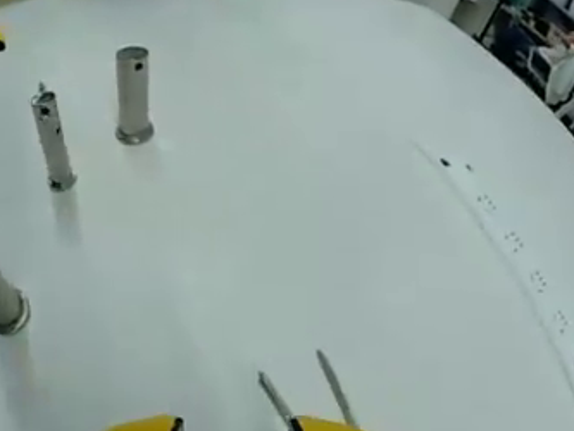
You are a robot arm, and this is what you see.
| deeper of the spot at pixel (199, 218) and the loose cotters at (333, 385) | the spot at pixel (199, 218) |
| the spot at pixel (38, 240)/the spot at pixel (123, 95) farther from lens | the spot at pixel (123, 95) |
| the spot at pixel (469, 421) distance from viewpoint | 0.172 m |
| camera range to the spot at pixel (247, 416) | 0.145 m |
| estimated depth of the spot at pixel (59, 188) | 0.187 m |
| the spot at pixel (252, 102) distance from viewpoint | 0.287 m |
